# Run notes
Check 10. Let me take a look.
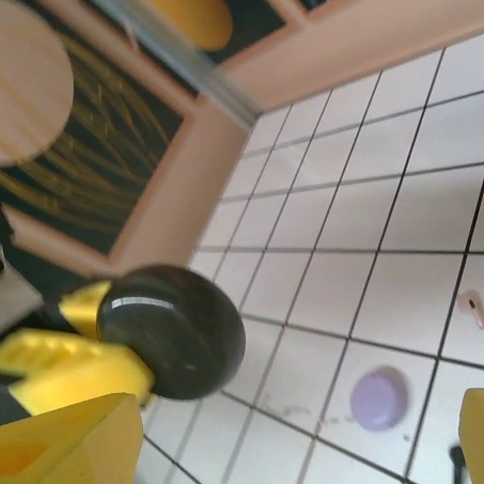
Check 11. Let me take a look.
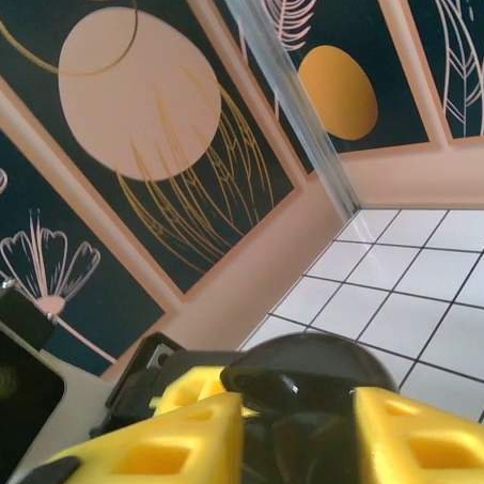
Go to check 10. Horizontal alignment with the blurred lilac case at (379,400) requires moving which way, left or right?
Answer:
right
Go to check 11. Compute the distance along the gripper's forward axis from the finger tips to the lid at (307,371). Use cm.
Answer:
0.7 cm
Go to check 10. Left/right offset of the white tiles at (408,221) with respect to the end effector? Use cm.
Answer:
12.3 cm to the right
